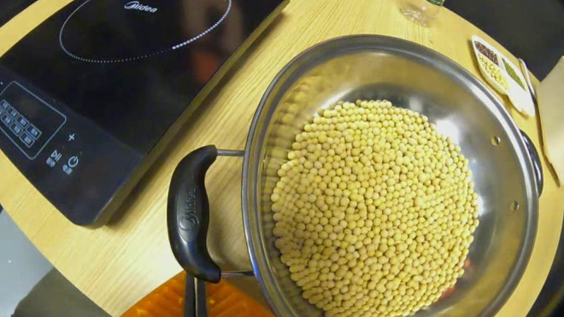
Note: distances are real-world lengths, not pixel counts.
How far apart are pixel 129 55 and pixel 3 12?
71.0cm

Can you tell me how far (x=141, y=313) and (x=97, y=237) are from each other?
0.12 meters

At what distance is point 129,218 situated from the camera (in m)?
0.18

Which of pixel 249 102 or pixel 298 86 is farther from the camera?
pixel 249 102

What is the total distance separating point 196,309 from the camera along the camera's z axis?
3.65 inches

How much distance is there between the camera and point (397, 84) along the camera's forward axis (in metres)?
0.25

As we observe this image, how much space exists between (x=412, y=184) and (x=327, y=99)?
11.4 cm

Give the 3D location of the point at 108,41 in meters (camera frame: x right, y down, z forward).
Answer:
(-0.151, -0.127, 0.193)

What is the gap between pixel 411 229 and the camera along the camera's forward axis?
0.21m

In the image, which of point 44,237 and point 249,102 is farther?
point 249,102

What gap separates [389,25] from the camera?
0.37 metres

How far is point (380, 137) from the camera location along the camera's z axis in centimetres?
24.0

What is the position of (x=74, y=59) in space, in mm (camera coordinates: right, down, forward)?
(-177, -105, 177)

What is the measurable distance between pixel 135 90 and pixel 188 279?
155 millimetres

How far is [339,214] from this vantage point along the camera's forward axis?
0.20m

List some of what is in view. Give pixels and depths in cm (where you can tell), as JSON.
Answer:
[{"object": "wooden table", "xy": [320, 10], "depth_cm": 35.4}, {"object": "steel pot", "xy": [499, 168]}, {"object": "black induction cooktop", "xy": [122, 65], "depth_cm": 18.3}, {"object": "divided dish", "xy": [503, 73]}]

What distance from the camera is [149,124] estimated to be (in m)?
0.17
